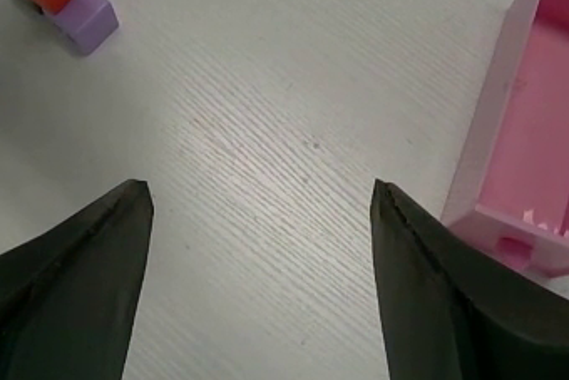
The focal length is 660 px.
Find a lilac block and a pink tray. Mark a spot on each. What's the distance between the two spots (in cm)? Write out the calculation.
Lilac block: pixel (84, 22), depth: about 39.1 cm
Pink tray: pixel (539, 191), depth: about 40.0 cm
Difference in the image plane: about 29.4 cm
Depth difference = 40.0 - 39.1 = 0.9 cm
Total distance = sqrt(difference in the image plane^2 + depth difference^2) = sqrt(29.4^2 + 0.9^2) = 29.4 cm
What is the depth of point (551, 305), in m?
0.082
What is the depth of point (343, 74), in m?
0.419
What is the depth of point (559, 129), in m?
0.413
